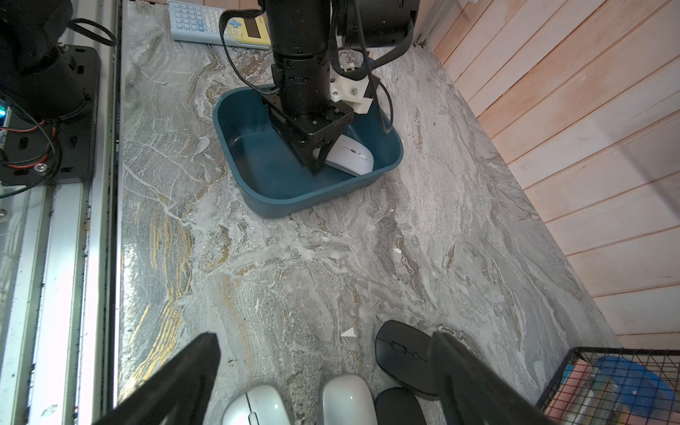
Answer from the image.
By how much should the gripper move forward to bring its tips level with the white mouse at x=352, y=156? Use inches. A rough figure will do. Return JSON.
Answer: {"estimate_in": 12}
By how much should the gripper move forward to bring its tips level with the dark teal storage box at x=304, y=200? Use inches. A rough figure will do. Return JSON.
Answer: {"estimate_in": 7}
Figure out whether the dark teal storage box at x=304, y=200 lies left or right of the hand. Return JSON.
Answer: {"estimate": "left"}
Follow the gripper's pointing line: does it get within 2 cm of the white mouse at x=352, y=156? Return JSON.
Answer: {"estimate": false}
